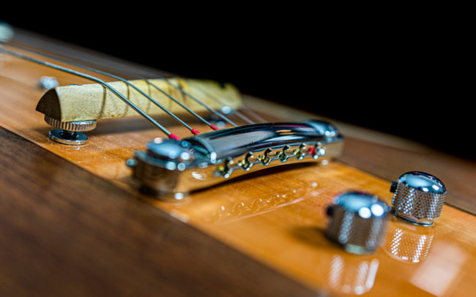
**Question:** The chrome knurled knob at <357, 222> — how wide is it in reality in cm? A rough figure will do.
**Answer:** about 2 centimeters

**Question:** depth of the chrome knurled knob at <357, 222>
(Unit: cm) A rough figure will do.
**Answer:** about 21 centimeters

